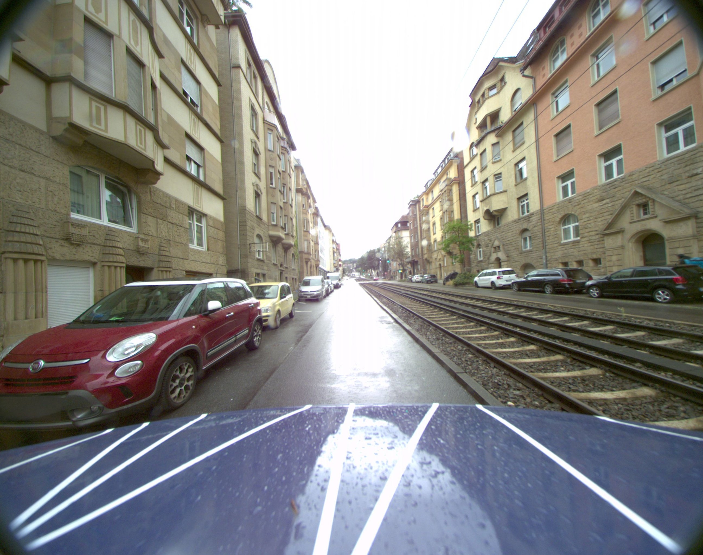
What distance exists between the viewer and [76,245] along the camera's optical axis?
20.0ft

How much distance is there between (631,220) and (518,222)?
9.80 m

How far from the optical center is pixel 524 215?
2312 cm

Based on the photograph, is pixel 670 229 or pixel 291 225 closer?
pixel 670 229

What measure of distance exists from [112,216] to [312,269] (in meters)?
35.4

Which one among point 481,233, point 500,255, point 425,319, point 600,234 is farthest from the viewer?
point 481,233

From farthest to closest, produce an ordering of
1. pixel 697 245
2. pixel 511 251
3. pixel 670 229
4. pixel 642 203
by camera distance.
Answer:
pixel 511 251
pixel 642 203
pixel 670 229
pixel 697 245

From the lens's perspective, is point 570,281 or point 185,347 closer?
point 185,347

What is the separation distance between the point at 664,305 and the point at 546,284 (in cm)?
513

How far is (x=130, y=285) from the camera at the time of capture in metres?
8.12

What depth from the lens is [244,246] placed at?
53.6 ft

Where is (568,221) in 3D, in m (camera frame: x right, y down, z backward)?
(16.50, -4.51, -18.87)

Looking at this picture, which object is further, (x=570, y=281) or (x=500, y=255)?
(x=500, y=255)

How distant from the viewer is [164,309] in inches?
178

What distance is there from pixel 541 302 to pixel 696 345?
7777mm

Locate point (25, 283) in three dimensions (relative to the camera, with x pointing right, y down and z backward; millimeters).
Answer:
(-6686, 59, -5036)

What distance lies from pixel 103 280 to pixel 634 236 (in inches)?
946

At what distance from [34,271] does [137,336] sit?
466cm

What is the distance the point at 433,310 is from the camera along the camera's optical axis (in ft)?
37.6

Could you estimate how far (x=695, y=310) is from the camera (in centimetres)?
843

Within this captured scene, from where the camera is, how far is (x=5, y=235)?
4.85 meters

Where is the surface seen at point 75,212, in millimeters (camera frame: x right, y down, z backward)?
(-7327, -1791, -6526)

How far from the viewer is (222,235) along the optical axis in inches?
519
